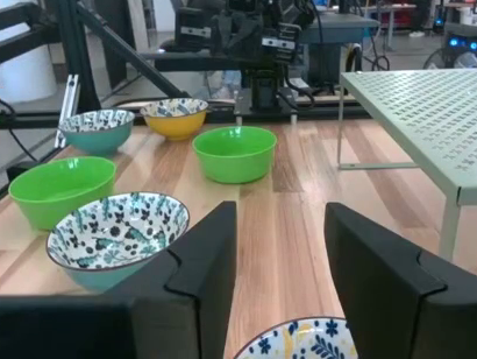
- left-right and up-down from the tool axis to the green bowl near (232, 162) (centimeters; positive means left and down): 3.0, 12.7
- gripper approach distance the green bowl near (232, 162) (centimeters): 35.9
